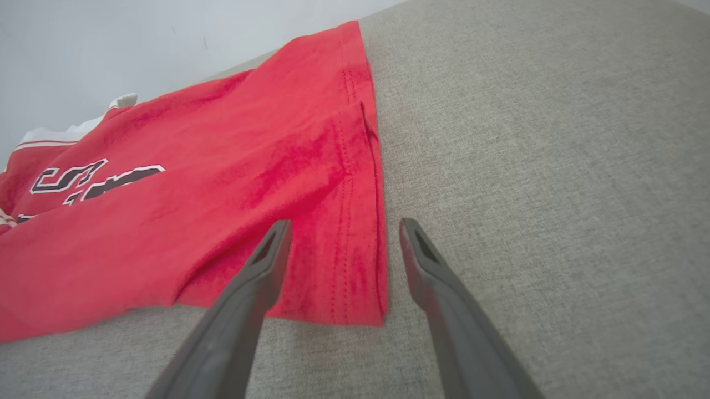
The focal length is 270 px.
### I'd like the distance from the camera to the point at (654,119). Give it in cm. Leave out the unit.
12.4

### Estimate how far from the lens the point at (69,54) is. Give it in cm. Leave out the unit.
40.9

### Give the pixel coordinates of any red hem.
(355,266)

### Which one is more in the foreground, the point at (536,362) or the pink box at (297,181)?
No pink box visible

